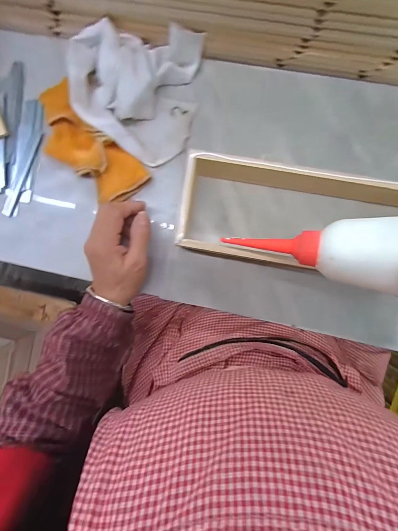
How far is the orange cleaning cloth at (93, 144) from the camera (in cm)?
32.3
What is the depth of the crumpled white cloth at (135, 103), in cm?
30.9
